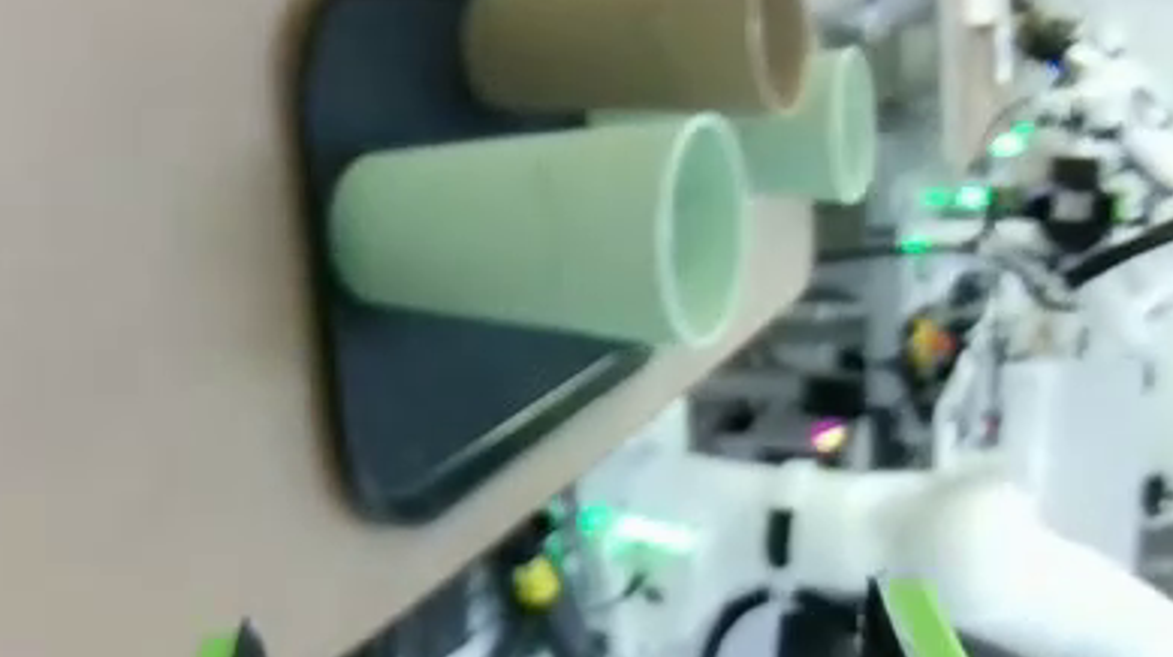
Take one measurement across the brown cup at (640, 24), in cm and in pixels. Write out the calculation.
Real size: about 17.1 cm
Opposite edges: (465, 24), (806, 24)
Size in the image = 806 - 465 = 341 px
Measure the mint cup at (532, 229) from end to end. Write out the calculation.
Real size: about 17.5 cm
Opposite edges: (330, 229), (746, 229)
Size in the image = 746 - 330 = 416 px
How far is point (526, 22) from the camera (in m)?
0.53
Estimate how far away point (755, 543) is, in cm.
95.4
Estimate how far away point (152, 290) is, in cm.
39.1
